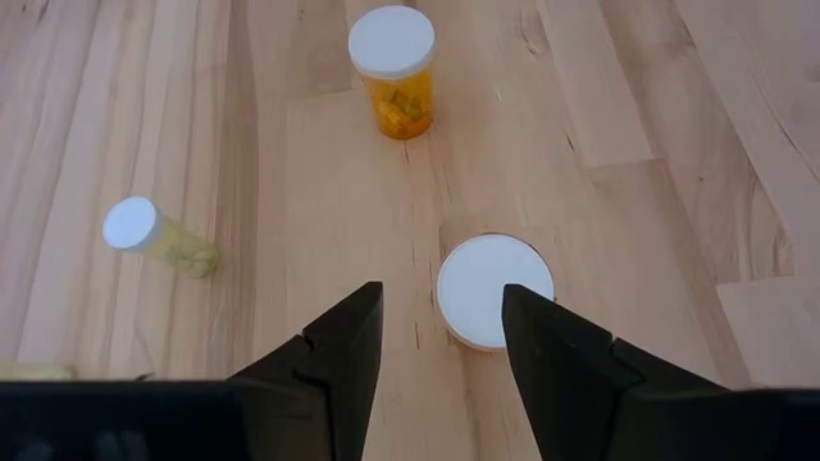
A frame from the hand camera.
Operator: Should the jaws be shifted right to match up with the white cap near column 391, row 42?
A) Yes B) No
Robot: B
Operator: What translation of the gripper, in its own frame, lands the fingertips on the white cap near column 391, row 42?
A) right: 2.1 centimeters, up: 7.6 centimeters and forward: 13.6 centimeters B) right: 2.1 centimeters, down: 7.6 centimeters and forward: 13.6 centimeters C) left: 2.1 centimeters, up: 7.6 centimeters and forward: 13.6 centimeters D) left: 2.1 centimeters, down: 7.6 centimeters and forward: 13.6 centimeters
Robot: C
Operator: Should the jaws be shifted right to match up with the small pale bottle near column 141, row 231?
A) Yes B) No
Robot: B
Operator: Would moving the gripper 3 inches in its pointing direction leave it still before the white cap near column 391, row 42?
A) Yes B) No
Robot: A
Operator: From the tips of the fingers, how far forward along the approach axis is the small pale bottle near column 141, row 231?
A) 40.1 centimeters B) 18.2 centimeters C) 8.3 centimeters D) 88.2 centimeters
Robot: C
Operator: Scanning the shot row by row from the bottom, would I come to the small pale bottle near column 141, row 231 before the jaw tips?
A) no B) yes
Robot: A
